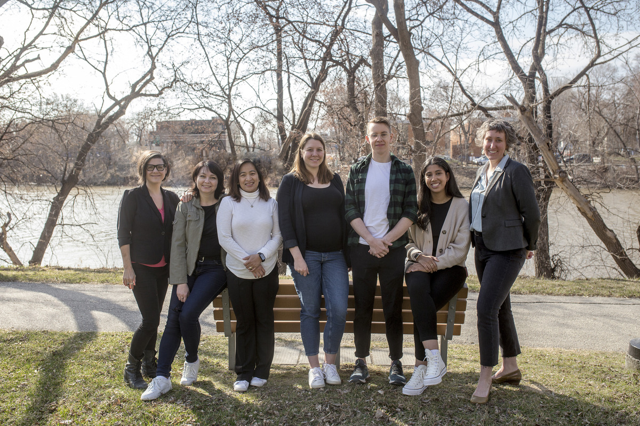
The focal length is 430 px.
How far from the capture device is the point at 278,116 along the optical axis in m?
9.91

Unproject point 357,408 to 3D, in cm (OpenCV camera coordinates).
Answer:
(25, 130, 287)

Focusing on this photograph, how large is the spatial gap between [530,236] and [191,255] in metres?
2.44

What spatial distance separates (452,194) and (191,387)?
2423 mm

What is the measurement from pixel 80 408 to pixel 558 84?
1025 cm

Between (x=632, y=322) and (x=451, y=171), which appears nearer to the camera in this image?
(x=451, y=171)

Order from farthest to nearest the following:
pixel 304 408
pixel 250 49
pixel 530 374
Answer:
1. pixel 250 49
2. pixel 530 374
3. pixel 304 408

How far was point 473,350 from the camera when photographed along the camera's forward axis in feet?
14.6

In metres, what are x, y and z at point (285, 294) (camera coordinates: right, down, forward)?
(-0.29, 0.68, 3.57)

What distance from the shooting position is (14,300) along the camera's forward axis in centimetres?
600

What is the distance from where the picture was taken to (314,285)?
323 centimetres

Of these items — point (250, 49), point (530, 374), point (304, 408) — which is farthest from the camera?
point (250, 49)

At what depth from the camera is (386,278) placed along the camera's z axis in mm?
3182

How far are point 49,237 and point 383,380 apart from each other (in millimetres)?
12141

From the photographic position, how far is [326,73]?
938cm

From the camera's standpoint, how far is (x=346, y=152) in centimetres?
934

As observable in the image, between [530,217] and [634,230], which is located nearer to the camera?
[530,217]

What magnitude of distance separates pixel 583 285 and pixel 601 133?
4.72m

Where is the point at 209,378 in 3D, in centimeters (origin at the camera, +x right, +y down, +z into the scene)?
(-88, 132, 346)

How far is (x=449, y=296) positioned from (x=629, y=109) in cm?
1195

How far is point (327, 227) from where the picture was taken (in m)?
3.20

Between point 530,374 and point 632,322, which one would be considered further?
point 632,322

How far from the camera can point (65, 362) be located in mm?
3701
